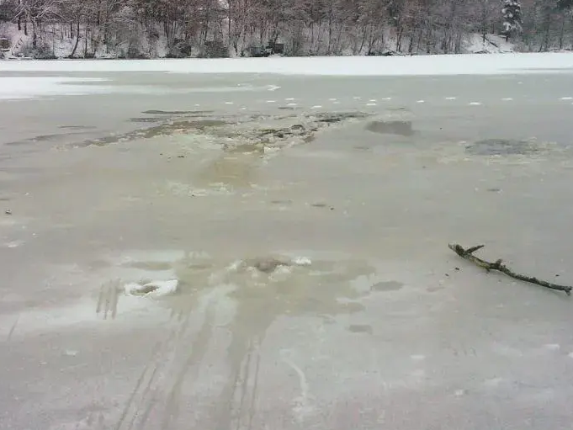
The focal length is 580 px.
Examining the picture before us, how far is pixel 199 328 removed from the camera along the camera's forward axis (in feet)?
8.78

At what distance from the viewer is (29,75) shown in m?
21.8

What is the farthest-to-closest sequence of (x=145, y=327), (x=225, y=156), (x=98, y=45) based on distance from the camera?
1. (x=98, y=45)
2. (x=225, y=156)
3. (x=145, y=327)

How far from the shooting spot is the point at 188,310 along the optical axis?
113 inches

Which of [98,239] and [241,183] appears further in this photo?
[241,183]

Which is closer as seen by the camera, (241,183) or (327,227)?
(327,227)

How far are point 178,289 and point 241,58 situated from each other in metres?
42.2

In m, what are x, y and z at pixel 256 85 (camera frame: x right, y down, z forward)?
(-0.89, -3.81, 16.78)

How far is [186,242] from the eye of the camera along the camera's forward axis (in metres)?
3.81

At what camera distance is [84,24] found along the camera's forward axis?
49223mm

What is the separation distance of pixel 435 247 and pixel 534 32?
226 feet

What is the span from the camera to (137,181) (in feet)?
17.9

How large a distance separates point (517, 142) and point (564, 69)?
18987 millimetres

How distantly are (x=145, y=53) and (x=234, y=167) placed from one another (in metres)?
45.7

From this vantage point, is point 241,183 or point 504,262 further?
point 241,183

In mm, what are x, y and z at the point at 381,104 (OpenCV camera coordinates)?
(1943, -2259, 11752)

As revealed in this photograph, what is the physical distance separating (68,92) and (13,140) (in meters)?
7.30

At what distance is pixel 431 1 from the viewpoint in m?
60.5

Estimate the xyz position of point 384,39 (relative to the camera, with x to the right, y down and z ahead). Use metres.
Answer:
(10.27, -18.54, 60.22)

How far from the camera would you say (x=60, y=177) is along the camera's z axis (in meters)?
5.58

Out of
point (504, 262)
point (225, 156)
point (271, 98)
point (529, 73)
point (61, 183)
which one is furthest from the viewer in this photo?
point (529, 73)

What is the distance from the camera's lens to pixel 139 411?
209cm

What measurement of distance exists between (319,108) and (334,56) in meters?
37.7
